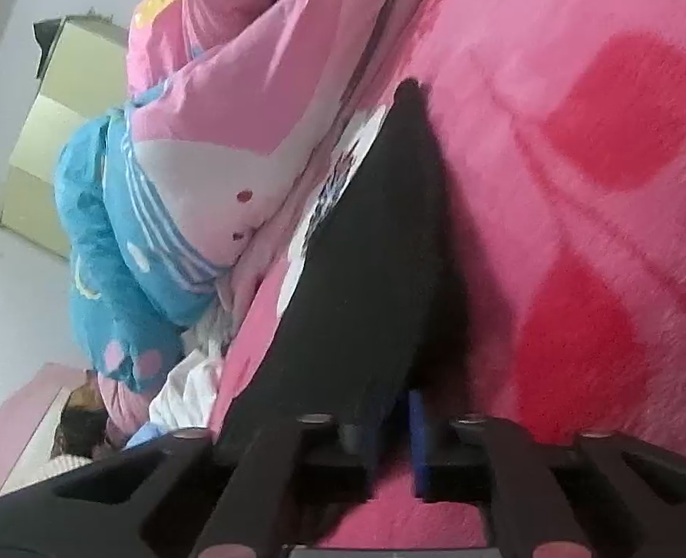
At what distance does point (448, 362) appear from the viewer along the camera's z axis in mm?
166

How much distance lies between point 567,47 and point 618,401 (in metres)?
0.11

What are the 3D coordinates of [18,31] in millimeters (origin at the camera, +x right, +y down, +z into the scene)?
(-1707, -1243, 2423)

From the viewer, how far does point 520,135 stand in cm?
17.1

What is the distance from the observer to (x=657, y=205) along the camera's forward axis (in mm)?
120

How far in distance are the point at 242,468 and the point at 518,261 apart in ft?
0.34

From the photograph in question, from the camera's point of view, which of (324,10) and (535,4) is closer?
(535,4)

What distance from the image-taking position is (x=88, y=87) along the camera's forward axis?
218.8cm

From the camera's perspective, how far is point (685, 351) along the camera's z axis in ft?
0.37

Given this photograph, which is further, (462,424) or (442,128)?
(442,128)

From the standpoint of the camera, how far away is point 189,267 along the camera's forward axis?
0.80 meters

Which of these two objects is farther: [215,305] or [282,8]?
[215,305]

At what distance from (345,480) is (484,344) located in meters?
0.08

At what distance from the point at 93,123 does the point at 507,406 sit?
1.00m

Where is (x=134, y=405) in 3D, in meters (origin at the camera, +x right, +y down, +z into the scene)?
(-0.432, 0.261, 1.113)

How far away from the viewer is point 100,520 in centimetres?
6.2

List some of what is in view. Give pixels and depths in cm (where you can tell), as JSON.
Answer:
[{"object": "pale yellow box", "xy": [48, 130], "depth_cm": 222.3}, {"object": "black garment", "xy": [378, 252]}]

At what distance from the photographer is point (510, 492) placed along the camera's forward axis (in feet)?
0.23
